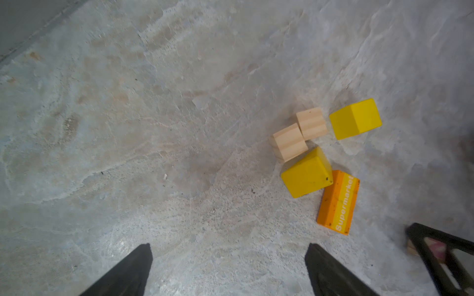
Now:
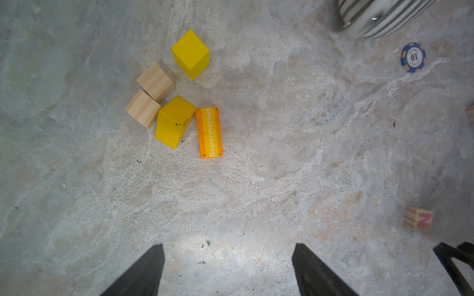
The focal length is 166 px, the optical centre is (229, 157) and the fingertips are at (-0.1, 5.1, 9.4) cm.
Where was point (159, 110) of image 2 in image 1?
[310, 154]
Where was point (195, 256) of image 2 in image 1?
out of view
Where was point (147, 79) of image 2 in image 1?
[306, 118]
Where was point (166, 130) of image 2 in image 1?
[306, 177]
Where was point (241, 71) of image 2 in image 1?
[382, 154]
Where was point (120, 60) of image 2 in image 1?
[281, 86]
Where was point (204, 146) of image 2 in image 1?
[333, 214]
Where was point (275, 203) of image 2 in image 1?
out of view
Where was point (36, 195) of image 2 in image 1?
[131, 171]
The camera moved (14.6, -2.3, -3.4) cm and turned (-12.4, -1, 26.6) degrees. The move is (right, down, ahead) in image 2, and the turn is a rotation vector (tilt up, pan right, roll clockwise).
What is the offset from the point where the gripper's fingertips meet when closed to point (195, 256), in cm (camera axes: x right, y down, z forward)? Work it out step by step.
In image 1: out of view, so can't triangulate
Depth by eye ~ 22.4 cm
Right of the camera ~ -4.5 cm
Down from the camera ~ 12.5 cm
Offset = (right, down, depth) - fingertips = (-4.5, 12.5, 22.4) - (-0.1, 5.1, 9.4) = (-4.4, 7.4, 13.0) cm
Would the fingertips close on that exact spot? no
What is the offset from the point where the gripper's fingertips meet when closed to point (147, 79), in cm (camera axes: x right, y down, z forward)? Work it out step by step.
In image 1: (306, 118)
Lens distortion: small
Corrected for the turn = (306, 118) rotated by (12.4, 1, -26.6) degrees = (280, 42)
Disparity in x = 280 - 147 = 133 px
Pixels from centre = 280 - 229 = 51 px
Depth = (focal length * move right - pixels from centre * move ahead) / disparity = (166 * 14.6 - 51 * (-3.4)) / 133 = (2423.6 - (-173.4)) / 133 = 2597 / 133 = 19.5 cm
Right of the camera ~ -9.7 cm
Down from the camera ~ -8.5 cm
Offset = (right, down, depth) - fingertips = (-9.7, -8.5, 19.5) - (-0.1, 5.1, 9.4) = (-9.6, -13.6, 10.1) cm
Would the fingertips close on that exact spot? no
